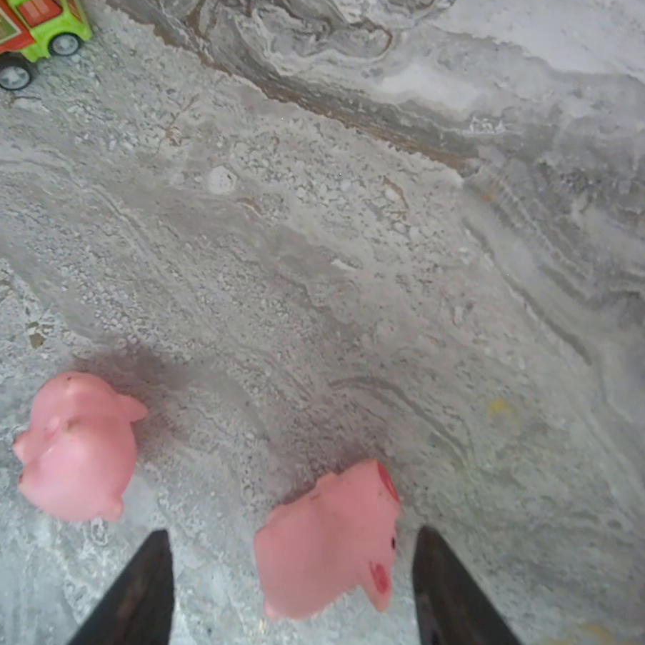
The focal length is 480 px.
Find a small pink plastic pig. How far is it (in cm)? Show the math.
Location: (326, 538)
Opposite edges: (254, 547), (395, 533)
Span in the image = sqrt((395 - 254)^2 + (547 - 533)^2) = 142 px
True span: about 3.9 cm
Distance = focal length * true span / span in the image = 480 * 3.9 / 142 = 13.2 cm
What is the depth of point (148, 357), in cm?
17.0
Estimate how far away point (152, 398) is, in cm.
16.8
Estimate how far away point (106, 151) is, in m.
0.183
